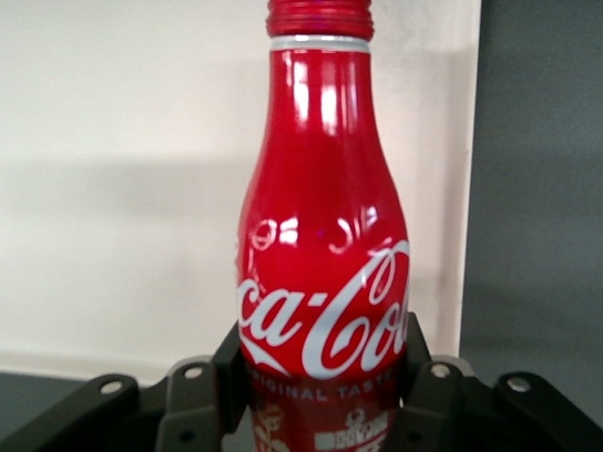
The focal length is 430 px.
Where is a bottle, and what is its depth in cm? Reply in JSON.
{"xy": [324, 246], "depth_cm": 9.7}
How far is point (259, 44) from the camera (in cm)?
21.7
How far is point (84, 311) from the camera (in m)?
0.254
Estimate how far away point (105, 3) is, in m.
0.223
